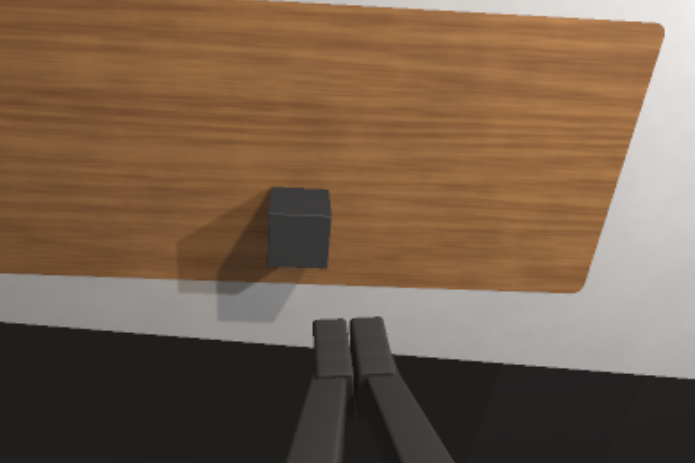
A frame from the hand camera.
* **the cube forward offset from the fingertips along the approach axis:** 0.256 meters
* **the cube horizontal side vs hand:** left
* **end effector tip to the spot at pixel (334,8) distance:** 0.306 meters
